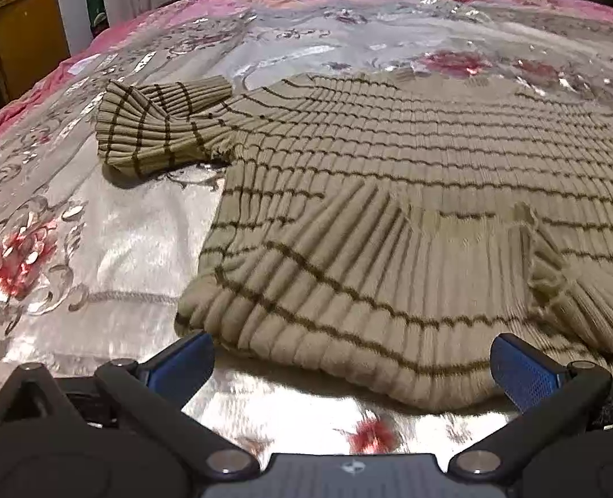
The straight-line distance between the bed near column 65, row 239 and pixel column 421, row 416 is 0.29 meters.
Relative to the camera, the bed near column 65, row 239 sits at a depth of 0.30 meters.
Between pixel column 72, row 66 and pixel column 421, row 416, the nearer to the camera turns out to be pixel column 421, row 416.
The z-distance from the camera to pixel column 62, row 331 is 0.24 meters.
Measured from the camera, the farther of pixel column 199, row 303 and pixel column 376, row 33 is pixel column 376, row 33.
